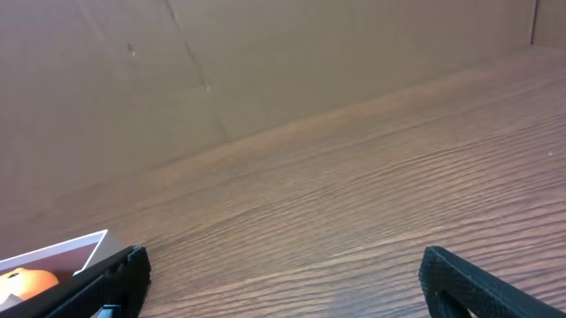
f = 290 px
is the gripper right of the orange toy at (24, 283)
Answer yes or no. yes
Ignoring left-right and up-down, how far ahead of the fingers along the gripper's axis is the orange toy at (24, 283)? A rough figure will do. about 5 inches
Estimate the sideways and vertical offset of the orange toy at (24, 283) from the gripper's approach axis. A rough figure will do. 10 inches to the left, 6 inches down
